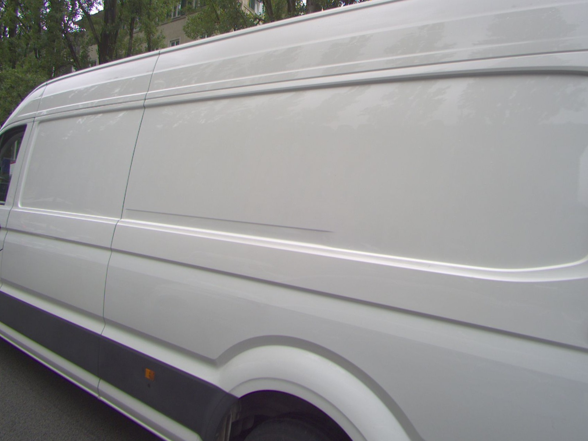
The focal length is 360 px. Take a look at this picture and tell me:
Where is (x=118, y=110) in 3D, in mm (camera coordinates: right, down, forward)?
(-1180, -714, 2534)

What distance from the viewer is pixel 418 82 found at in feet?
3.75

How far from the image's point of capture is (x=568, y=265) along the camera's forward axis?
1057 mm

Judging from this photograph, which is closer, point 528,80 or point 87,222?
point 528,80

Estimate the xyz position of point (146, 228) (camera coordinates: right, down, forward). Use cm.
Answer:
(-85, 4, 215)

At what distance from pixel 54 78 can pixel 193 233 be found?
2427 millimetres

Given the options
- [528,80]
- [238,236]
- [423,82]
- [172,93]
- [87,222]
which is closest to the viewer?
[528,80]

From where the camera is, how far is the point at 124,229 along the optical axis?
7.33 ft

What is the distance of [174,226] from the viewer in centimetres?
203

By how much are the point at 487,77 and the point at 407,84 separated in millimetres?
231

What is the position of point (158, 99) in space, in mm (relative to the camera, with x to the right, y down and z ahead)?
(-829, -712, 2291)

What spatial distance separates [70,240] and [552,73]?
109 inches

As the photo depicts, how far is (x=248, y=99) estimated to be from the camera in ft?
5.62

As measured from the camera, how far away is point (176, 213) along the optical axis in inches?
81.0

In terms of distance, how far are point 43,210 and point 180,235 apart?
1.64 metres

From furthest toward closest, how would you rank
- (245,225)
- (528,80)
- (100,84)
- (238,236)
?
1. (100,84)
2. (238,236)
3. (245,225)
4. (528,80)

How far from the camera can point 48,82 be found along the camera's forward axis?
330cm

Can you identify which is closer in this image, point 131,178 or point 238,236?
point 238,236

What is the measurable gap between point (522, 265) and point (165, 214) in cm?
177

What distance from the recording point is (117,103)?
2.57m

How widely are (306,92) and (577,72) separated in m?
0.89

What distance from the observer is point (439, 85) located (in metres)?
1.09

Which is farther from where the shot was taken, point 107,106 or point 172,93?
point 107,106
